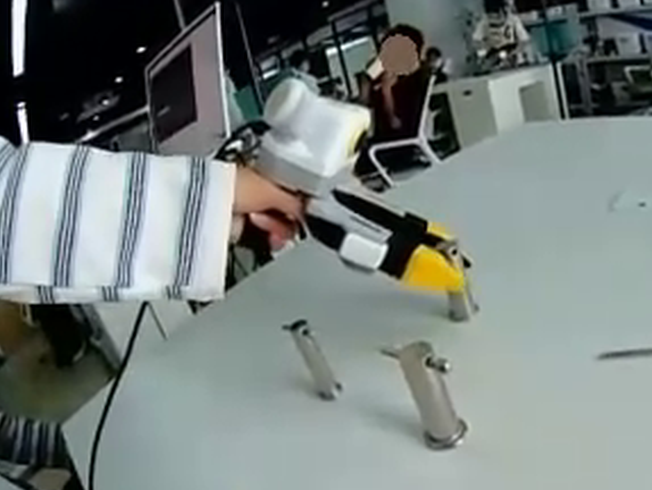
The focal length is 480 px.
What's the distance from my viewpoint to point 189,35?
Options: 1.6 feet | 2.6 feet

2.6 feet

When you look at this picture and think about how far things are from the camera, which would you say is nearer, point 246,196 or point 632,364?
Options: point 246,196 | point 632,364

point 632,364

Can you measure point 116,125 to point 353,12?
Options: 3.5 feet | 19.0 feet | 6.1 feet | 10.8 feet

10.8 feet

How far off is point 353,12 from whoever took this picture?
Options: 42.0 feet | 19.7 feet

19.7 feet

